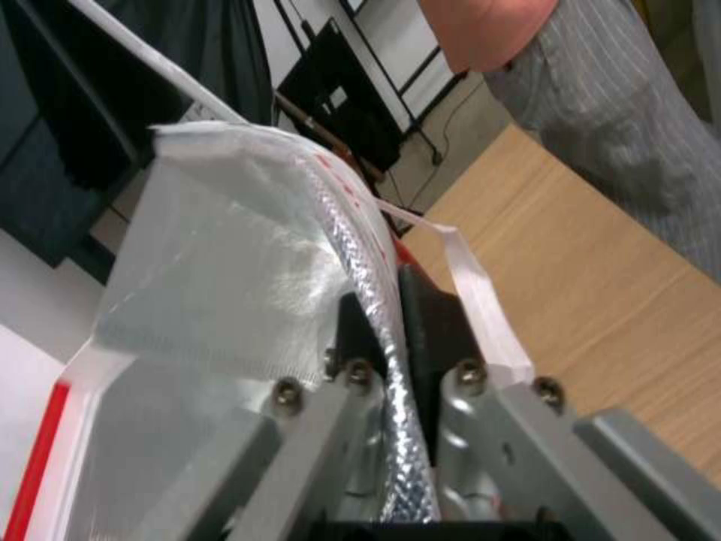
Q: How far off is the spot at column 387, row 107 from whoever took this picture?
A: 102.7 inches or so.
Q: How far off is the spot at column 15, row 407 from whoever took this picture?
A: 27.9 inches or so.
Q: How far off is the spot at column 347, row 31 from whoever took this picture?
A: 94.0 inches or so.
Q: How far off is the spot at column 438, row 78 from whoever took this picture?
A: 104.9 inches or so.
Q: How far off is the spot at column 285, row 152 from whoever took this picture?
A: 5.7 inches or so.
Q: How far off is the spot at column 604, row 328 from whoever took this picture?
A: 13.6 inches or so.
